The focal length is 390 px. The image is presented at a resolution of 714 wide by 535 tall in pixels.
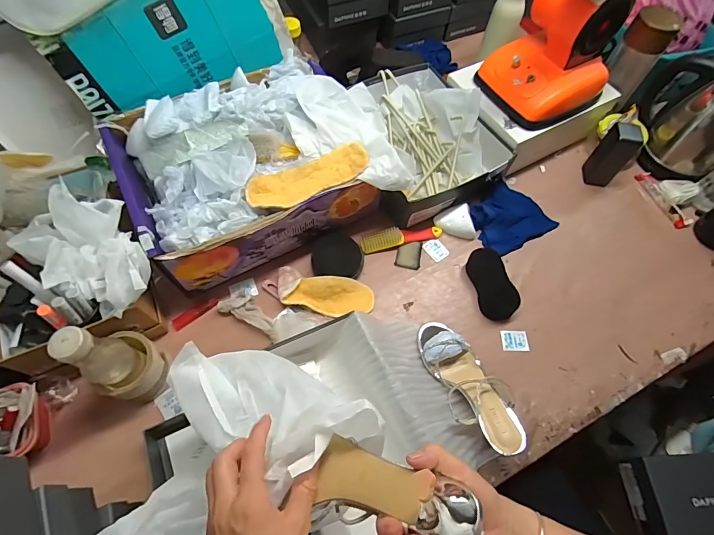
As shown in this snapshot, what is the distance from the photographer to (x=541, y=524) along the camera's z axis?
0.353 m

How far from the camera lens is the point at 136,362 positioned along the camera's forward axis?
1.836 ft

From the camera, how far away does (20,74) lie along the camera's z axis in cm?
64.3

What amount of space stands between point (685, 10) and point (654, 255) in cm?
52.6

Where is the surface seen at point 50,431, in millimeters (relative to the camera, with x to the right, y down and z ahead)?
(-444, 238, 582)

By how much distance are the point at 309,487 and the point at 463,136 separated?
69.1 centimetres

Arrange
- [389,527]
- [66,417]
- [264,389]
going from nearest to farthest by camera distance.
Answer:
[389,527], [264,389], [66,417]

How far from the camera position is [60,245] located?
52.9 cm

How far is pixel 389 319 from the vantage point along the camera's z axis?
683mm

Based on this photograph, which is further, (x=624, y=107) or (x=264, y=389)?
(x=624, y=107)

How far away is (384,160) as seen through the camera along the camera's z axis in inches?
25.05

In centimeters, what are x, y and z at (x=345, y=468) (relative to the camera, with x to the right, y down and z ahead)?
(-1.0, 18.5, 36.4)

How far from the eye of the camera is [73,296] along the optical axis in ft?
1.728

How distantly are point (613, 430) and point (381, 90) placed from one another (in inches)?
37.23

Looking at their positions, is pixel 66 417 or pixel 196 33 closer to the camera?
pixel 66 417

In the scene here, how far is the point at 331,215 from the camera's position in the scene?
0.691 m

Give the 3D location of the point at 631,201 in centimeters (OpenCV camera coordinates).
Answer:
(58.3, -14.0, 81.6)

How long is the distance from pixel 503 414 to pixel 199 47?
76.7cm

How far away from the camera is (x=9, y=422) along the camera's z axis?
55.0cm

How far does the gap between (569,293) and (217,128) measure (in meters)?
0.687

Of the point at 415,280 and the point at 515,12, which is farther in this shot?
the point at 515,12

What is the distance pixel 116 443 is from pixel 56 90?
1.918ft

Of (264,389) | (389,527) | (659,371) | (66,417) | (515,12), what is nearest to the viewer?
(389,527)
